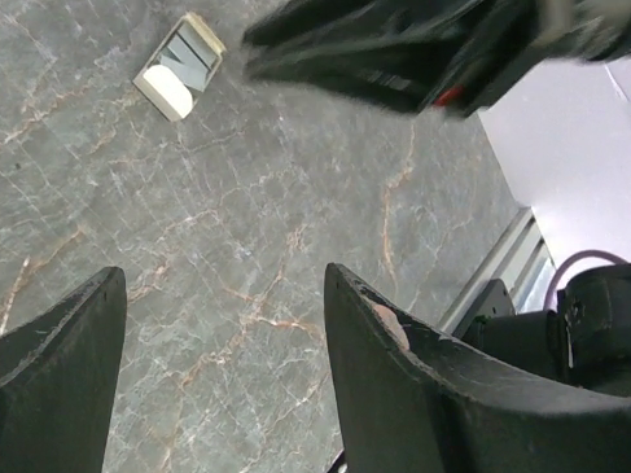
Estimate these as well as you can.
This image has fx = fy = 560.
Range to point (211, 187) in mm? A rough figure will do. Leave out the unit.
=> 299
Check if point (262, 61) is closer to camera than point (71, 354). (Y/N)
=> N.
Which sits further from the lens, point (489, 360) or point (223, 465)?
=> point (223, 465)
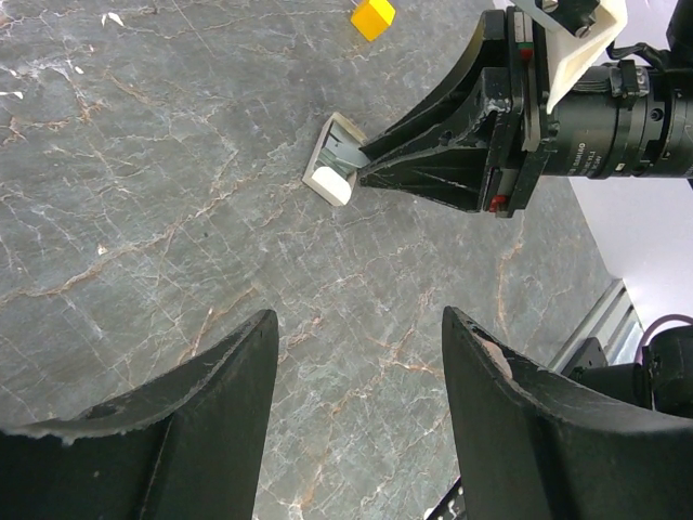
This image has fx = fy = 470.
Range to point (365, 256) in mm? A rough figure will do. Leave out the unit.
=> 322
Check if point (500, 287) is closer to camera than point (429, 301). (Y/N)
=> N.
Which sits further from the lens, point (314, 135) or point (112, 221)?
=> point (314, 135)
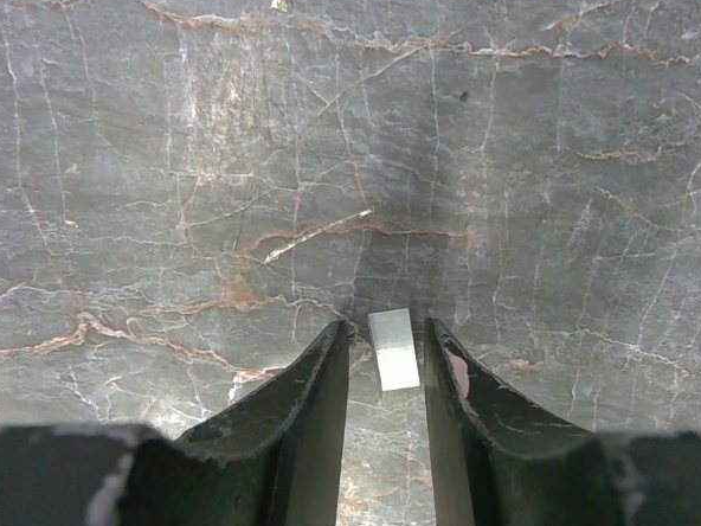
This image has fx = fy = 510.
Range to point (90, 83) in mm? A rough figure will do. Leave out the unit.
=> 135
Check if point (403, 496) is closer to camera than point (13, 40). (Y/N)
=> N.
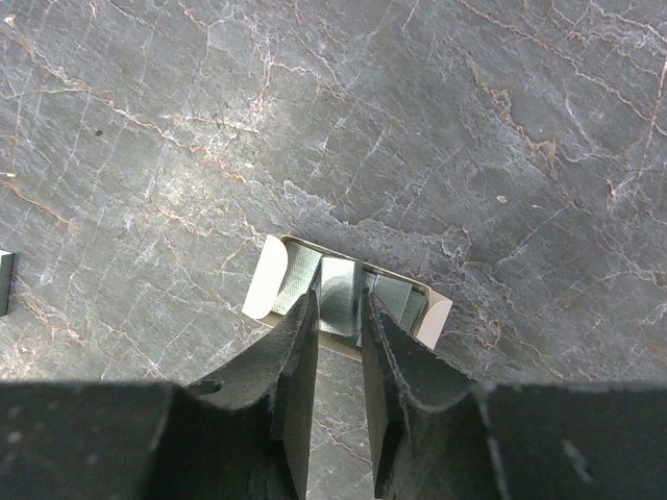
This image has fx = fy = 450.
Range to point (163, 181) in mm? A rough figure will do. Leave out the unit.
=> 169
